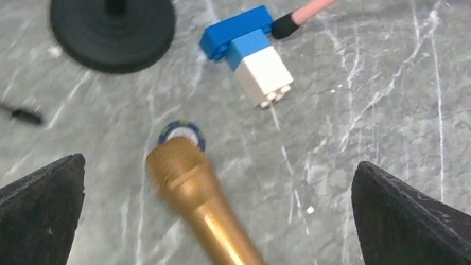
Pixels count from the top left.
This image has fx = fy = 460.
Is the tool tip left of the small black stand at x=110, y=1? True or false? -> false
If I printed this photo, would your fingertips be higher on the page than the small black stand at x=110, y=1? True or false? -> false
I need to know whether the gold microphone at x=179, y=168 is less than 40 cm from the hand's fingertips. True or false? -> true
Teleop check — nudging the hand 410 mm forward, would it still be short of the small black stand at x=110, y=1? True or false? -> false
